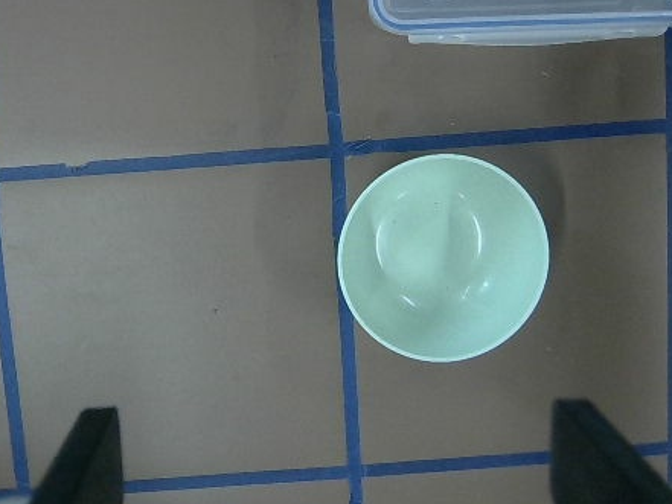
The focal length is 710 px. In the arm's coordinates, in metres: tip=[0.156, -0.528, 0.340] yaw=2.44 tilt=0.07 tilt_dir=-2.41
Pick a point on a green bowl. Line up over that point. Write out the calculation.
Green bowl: pixel (444, 255)
Where the gripper would land: (296, 229)
Gap right in the picture ≈ 0.103 m
Gap up in the picture ≈ -0.019 m
Picture right, in the arm's axes = (cos(yaw), sin(yaw)) = (cos(2.44), sin(2.44)) = (-0.764, 0.645)
Picture up, in the arm's axes = (-sin(yaw), cos(yaw)) = (-0.645, -0.764)
Move = gap right × picture right + gap up × picture up = 0.103 × (-0.764, 0.645) + (-0.019) × (-0.645, -0.764) = (-0.066, 0.081) m
Goal = tip + move = (0.156, -0.528) + (-0.066, 0.081) = (0.090, -0.447) m
Distance to move = √((-0.066)² + 0.081²) = 0.104 m
Already lined up (within 0.02 m)? 0.104 ≥ 0.02, so no
